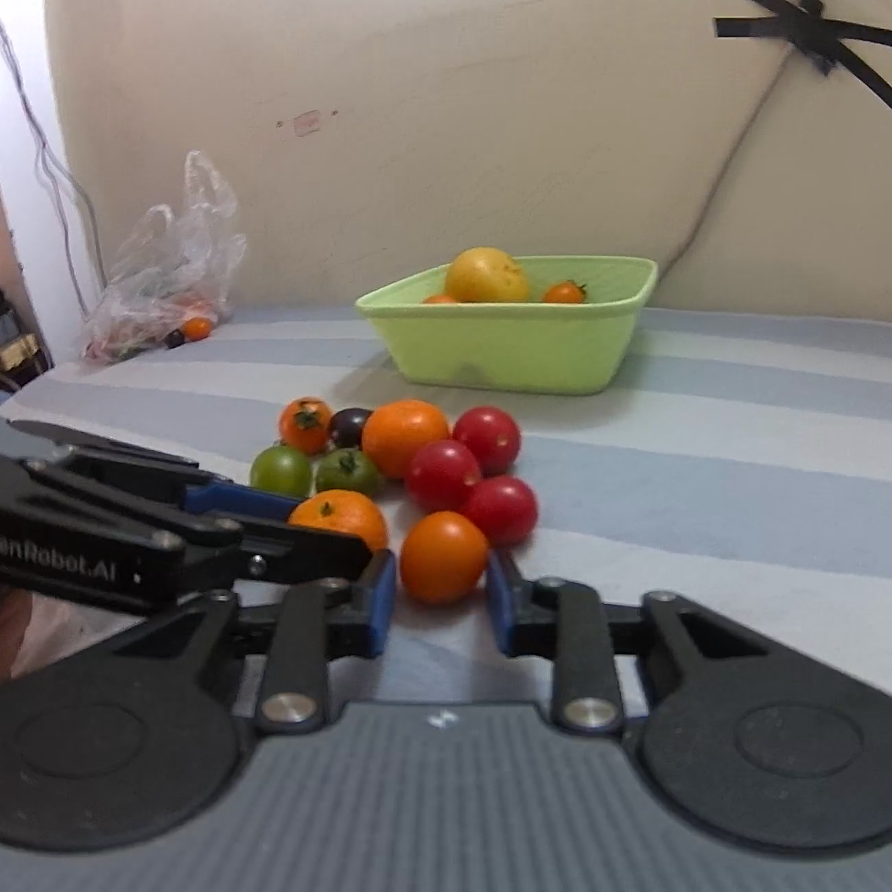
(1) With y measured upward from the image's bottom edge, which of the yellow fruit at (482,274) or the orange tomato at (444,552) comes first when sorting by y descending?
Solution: the yellow fruit
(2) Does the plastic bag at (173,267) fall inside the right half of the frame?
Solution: no
